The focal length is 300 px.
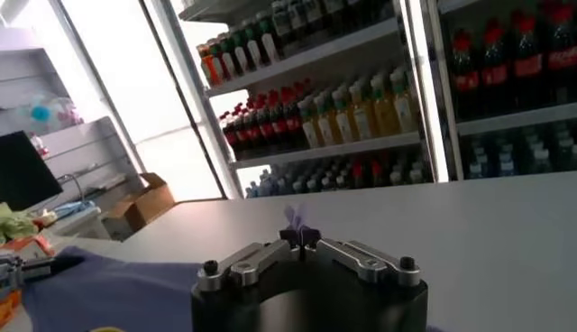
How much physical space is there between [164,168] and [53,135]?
104.7cm

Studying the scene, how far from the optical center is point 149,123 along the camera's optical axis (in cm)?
273.0

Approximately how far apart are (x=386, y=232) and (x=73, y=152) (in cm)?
333.1

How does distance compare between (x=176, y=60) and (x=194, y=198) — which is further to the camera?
(x=194, y=198)

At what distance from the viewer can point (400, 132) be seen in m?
1.01

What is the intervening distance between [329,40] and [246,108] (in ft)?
1.55

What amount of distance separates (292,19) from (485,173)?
2.737 feet

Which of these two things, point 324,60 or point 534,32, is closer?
point 534,32

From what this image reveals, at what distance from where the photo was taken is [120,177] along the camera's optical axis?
10.065 feet

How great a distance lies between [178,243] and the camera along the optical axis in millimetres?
641

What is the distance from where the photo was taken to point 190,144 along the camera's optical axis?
2.57 m

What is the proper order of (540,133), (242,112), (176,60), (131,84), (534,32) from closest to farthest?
(534,32) < (540,133) < (242,112) < (176,60) < (131,84)

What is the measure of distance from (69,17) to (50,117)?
0.93m

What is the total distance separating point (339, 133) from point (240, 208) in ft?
1.90

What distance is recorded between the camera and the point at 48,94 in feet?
9.49

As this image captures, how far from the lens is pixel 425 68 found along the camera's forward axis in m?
0.79

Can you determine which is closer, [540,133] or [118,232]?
[540,133]

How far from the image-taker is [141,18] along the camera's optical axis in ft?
7.32

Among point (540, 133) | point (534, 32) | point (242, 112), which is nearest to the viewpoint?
point (534, 32)

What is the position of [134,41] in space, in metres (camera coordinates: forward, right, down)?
(2.380, -1.261, -1.023)

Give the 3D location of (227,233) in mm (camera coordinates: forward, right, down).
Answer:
(606, -130, 129)

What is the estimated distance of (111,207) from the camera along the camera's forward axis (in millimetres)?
2961

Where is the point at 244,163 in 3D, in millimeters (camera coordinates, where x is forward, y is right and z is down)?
(1407, -221, -28)
